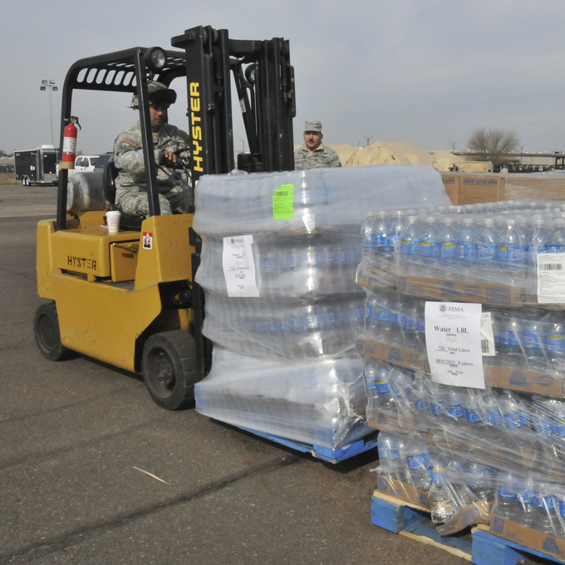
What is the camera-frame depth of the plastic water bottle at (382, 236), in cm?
353.5
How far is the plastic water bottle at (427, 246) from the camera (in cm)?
324.2
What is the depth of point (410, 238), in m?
3.33
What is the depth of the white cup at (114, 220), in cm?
577.7
